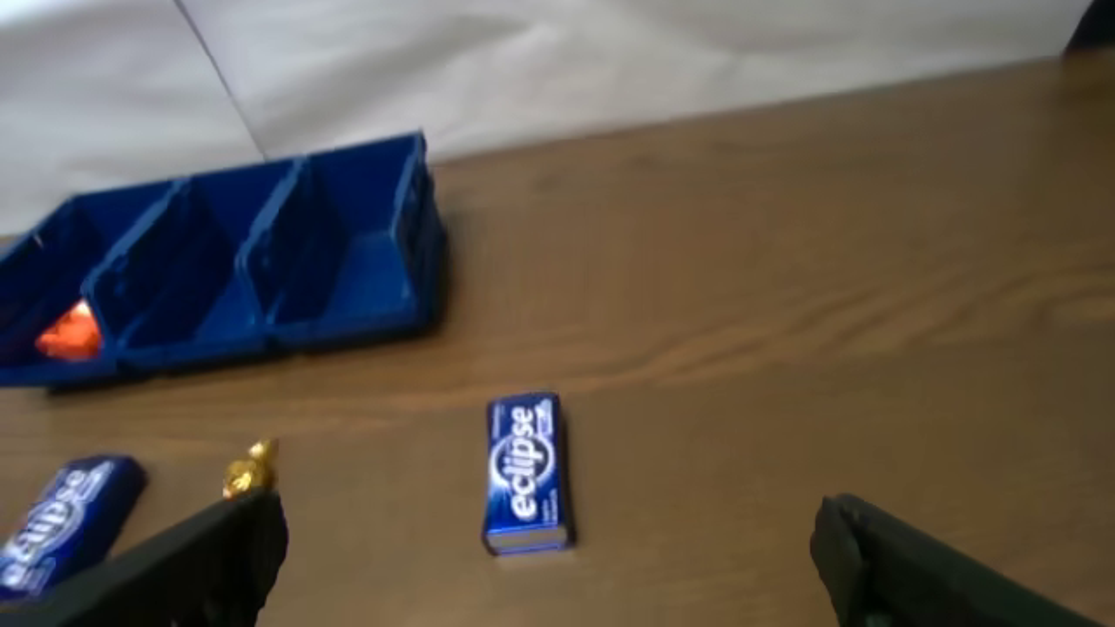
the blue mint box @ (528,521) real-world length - 0.078 m.
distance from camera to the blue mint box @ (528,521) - 0.246 m.
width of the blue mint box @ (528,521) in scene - 0.036 m.
